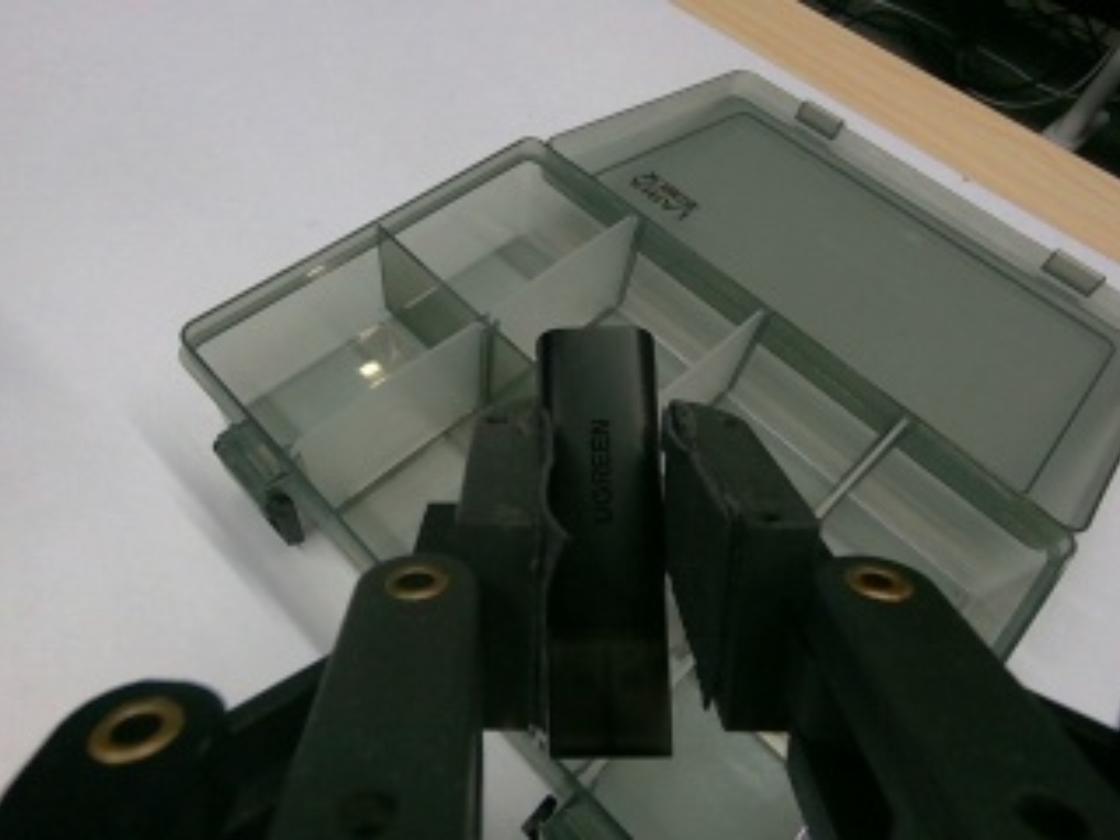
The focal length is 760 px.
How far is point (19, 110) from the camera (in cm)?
29.4
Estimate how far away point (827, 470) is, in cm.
23.1
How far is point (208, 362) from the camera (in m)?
0.201
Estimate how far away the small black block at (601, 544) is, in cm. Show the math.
Physical size: about 5.1 cm
Edges: (593, 326), (610, 757)
Size in the image = sqrt((610 - 593)^2 + (757 - 326)^2) = 431 px
Depth = focal length * physical size / size in the image = 760 * 5.1 / 431 = 9.0 cm
